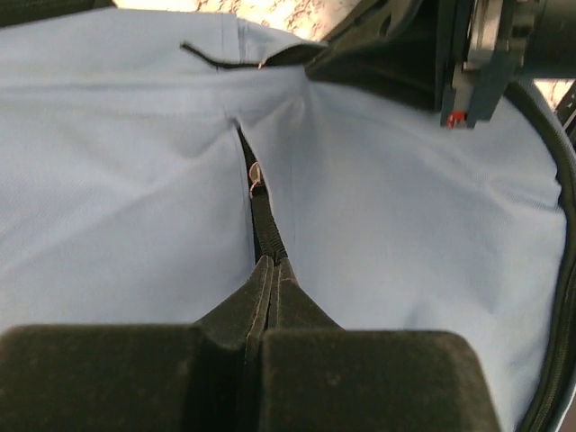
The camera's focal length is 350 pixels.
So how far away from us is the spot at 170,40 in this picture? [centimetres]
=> Somewhere near 22cm.
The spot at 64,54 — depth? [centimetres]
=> The spot at 64,54 sits about 21cm away.
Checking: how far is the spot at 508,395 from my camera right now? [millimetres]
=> 242mm or so.
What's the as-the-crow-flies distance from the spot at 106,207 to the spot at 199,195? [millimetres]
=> Roughly 53mm in a straight line.
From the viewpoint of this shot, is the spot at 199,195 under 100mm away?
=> No
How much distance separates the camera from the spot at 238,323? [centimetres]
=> It's roughly 8cm from the lens.
